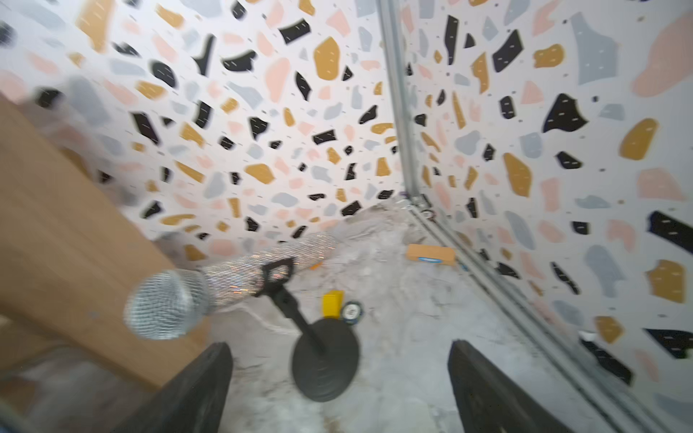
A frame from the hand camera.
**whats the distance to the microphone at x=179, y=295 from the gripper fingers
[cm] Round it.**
Roughly 15 cm

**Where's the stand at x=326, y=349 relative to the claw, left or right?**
Left

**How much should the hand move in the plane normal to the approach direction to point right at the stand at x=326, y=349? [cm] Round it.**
3 cm to the left; 25 cm down

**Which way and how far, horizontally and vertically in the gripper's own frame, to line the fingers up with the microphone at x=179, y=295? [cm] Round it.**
12 cm to the left; 4 cm down

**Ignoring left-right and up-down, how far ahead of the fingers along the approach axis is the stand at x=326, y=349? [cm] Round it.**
Roughly 18 cm

